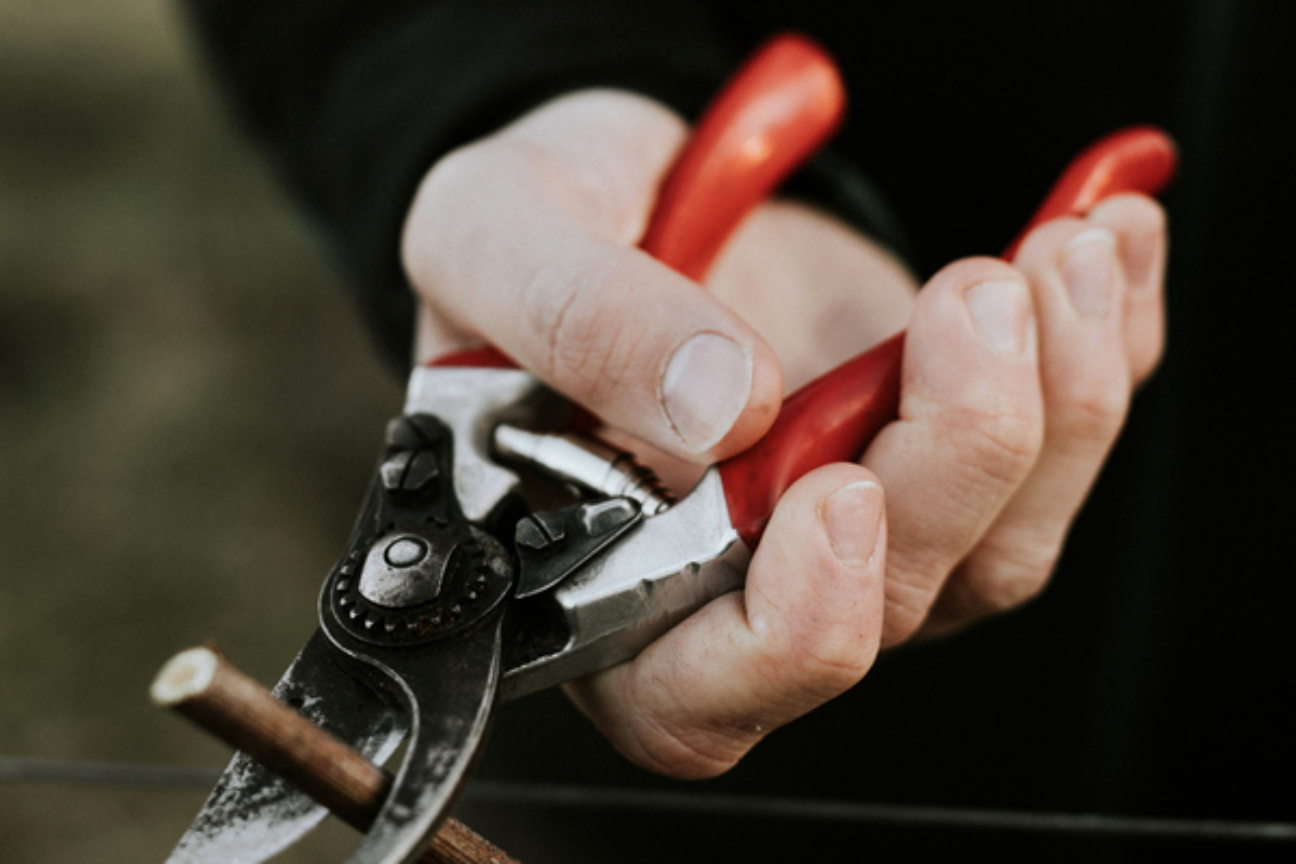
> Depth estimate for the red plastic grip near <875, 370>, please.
0.235 m
